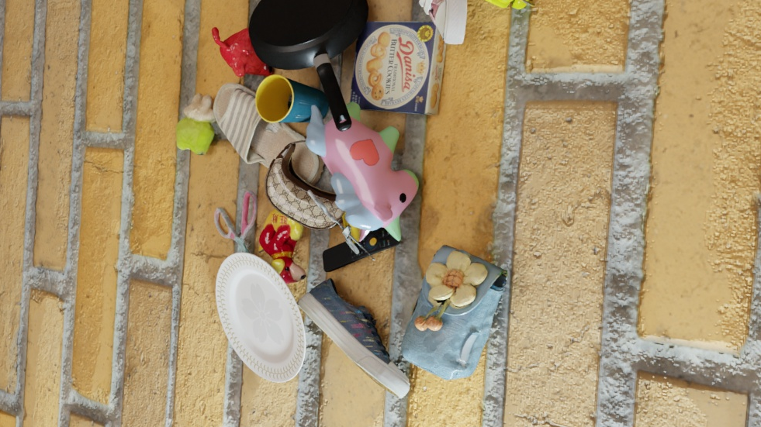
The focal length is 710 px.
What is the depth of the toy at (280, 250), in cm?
125.2
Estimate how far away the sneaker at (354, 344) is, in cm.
115.9
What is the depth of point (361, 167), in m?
1.044
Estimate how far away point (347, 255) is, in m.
1.170
